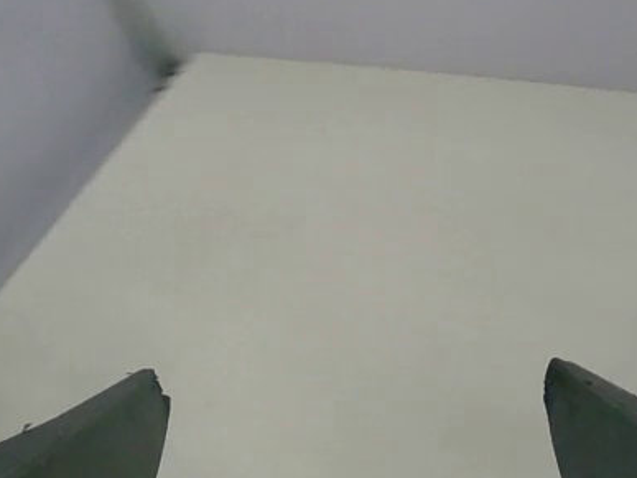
Range to the spot at (32, 248)? Roughly is fine. Reply in plain English. Answer: The estimated depth of the spot at (32, 248) from the camera is 773 millimetres.
Is the spot at (318, 140) less than 1300 millimetres from the camera? (yes/no) Answer: Yes.
Length of the straight line joining the spot at (7, 305) and the spot at (32, 440)? Roughly is fine. Reply in plain English. Answer: The Euclidean distance from the spot at (7, 305) to the spot at (32, 440) measures 621 millimetres.
